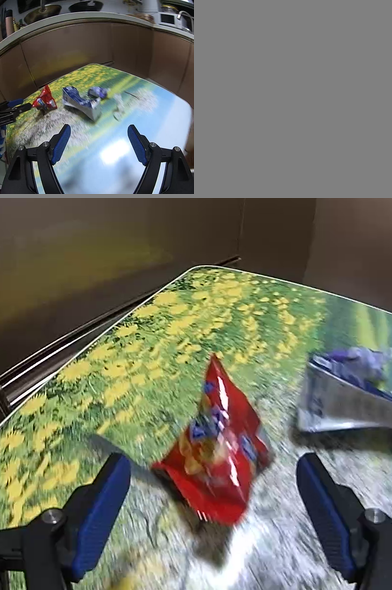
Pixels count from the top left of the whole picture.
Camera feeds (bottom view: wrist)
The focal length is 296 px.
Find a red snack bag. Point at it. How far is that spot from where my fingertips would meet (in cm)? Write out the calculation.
Where the fingertips would meet: at (213, 455), depth ~ 13.1 cm
Red snack bag: at (218, 454), depth ~ 14.1 cm
Ahead = object depth - fingertip depth = 14.1 - 13.1 = 1.0 cm
Right of the fingertips ~ 0.2 cm
Down from the fingertips ~ 0.2 cm
Distance = sqrt(ahead**2 + right**2 + down**2) = sqrt(1.0**2 + 0.2**2 + 0.2**2) = 1.0 cm
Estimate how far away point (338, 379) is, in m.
0.19
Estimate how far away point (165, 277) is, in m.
0.47
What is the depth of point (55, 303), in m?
0.32
